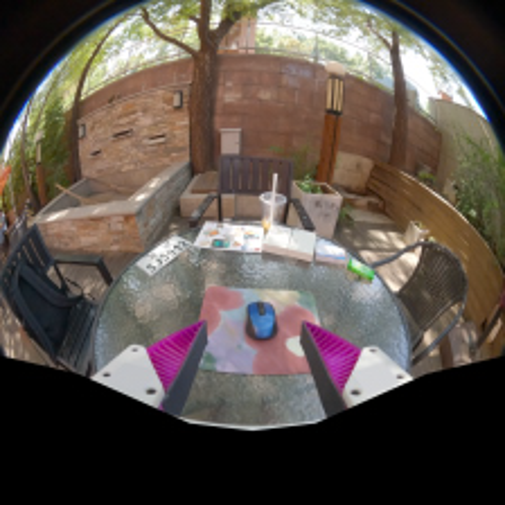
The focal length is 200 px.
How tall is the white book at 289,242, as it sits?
3.2 centimeters.
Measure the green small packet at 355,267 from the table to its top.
2.3 centimeters.
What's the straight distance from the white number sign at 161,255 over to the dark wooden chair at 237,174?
87.5 centimeters.
